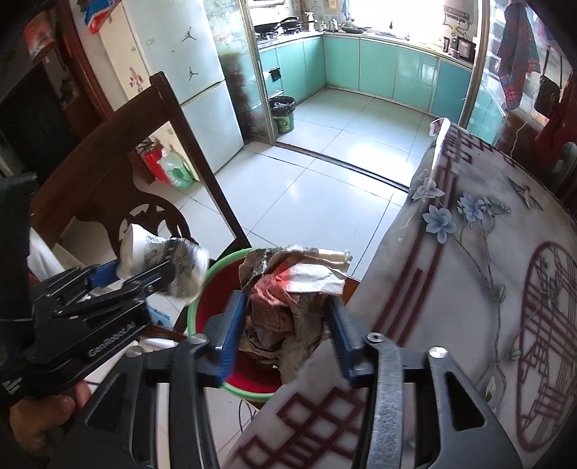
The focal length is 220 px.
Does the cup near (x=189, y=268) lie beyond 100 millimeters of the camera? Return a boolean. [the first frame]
True
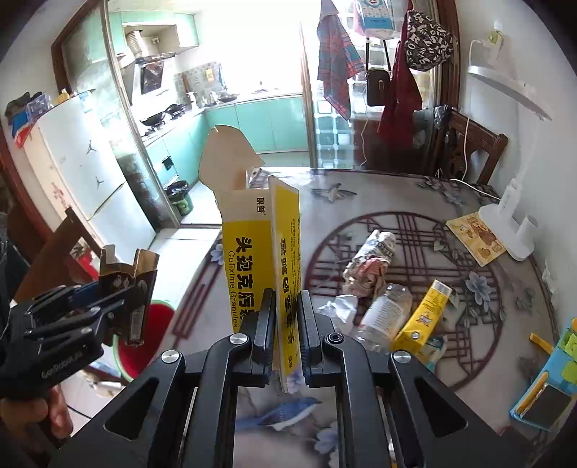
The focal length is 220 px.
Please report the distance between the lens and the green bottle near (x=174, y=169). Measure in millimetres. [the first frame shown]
1399
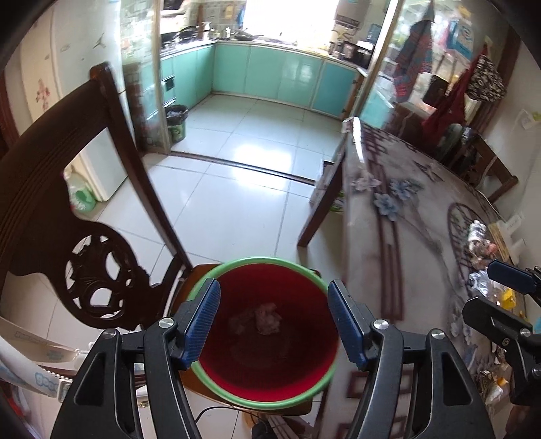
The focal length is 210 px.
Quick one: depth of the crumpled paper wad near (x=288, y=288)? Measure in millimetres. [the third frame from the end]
115
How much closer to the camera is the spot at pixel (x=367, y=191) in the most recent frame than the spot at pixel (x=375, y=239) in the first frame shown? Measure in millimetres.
743
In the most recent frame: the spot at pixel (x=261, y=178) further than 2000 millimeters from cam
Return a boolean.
False
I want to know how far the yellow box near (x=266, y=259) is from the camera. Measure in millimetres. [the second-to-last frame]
126
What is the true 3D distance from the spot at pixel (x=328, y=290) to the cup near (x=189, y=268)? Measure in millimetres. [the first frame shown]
130
